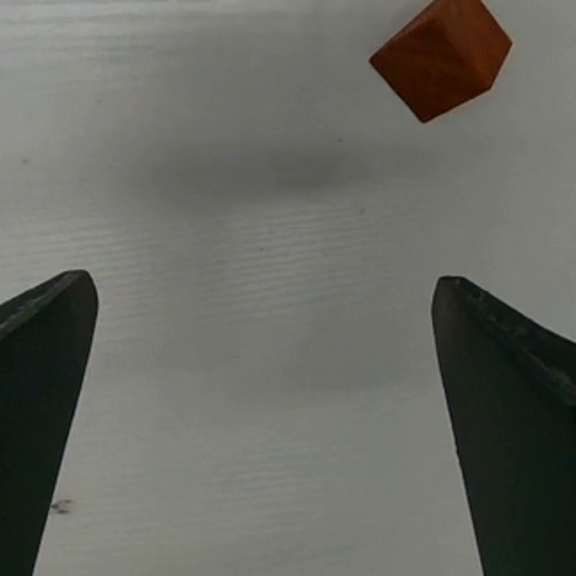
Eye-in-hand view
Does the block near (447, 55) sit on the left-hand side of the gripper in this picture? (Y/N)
N
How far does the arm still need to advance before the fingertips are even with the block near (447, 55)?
Approximately 90mm
